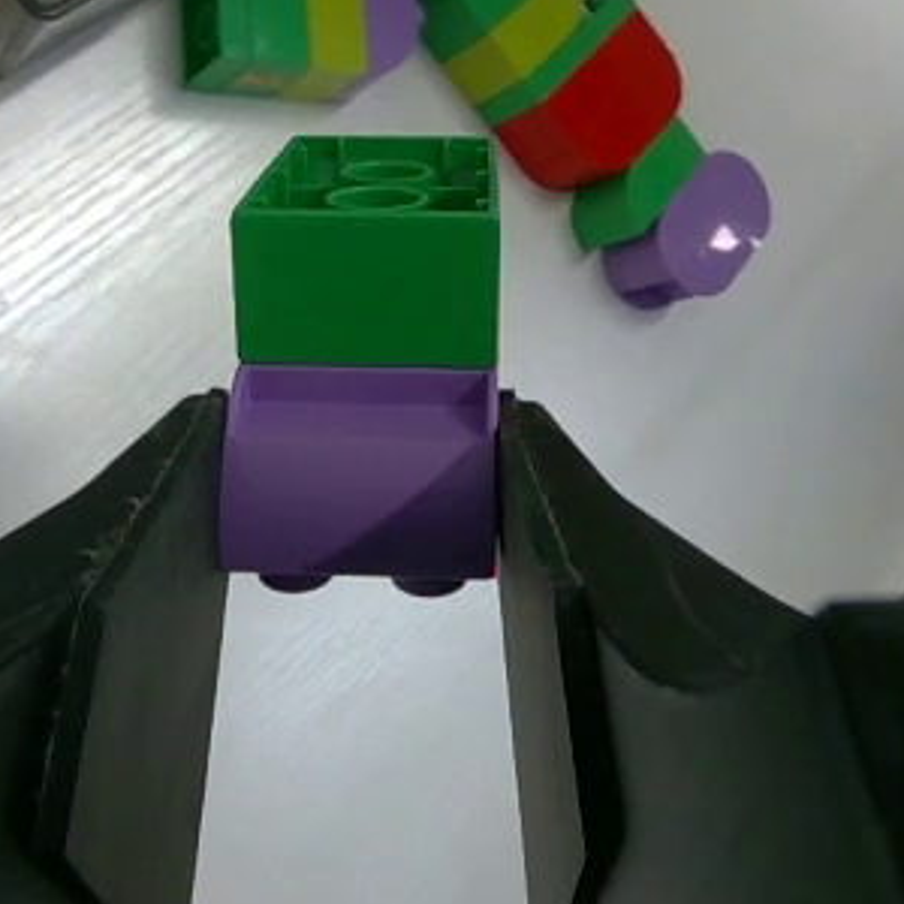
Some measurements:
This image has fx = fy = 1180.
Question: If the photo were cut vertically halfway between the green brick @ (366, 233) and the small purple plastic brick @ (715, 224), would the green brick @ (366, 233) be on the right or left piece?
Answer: left

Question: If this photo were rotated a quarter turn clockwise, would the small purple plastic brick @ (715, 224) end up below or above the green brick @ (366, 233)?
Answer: below

